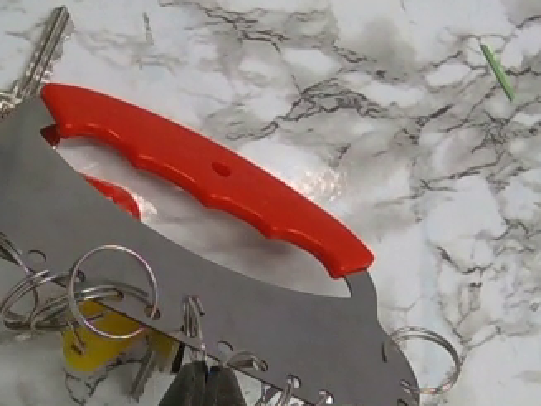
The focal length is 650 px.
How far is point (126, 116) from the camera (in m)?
0.199
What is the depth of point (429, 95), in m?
0.264
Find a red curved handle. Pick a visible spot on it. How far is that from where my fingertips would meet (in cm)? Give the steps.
Where the fingertips would meet: at (208, 381), depth ≈ 14.9 cm
Red curved handle: at (225, 183), depth ≈ 20.6 cm
Ahead = object depth − fingertip depth = 20.6 − 14.9 = 5.7 cm
Right of the fingertips ≈ 0.3 cm
Down from the fingertips ≈ -5.6 cm
Total distance = √(ahead² + right² + down²) = √(5.7² + 0.3² + (-5.6)²) = 8.0 cm
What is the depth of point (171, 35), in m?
0.217
